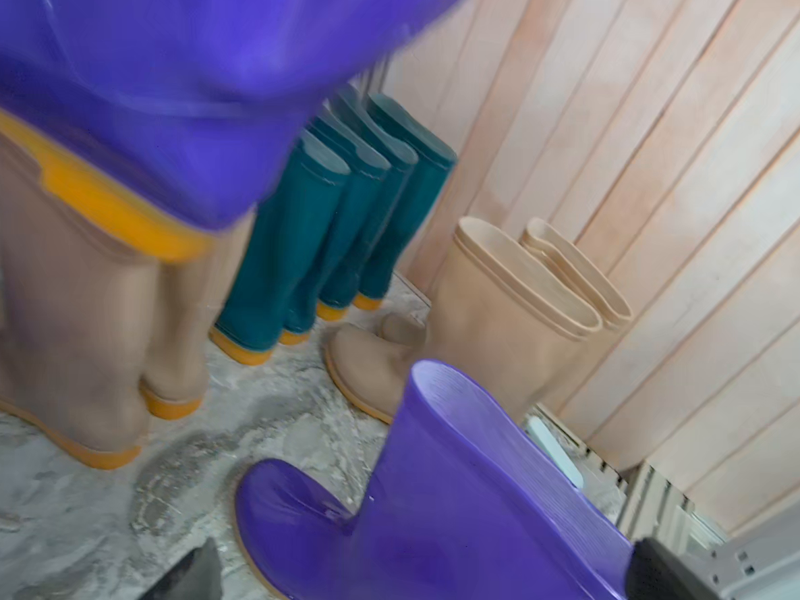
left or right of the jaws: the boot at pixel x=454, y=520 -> right
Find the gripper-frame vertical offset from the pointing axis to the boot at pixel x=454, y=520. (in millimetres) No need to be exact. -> down 146
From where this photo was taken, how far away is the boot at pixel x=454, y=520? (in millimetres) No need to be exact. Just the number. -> 274
